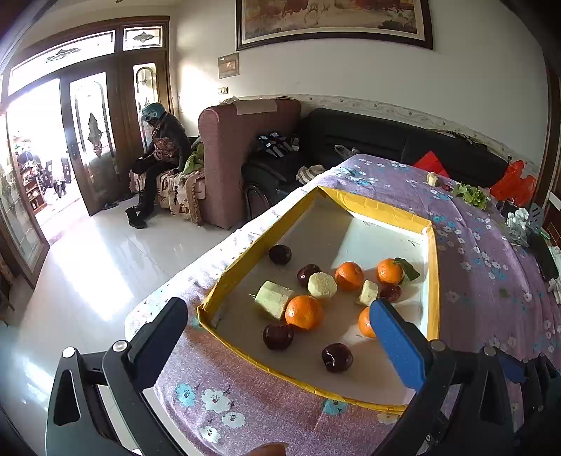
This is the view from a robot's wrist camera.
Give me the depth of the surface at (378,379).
0.158 m.
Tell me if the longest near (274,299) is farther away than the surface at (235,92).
Nope.
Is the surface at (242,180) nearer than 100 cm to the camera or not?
Nope.
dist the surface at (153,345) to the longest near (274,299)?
0.146 m.
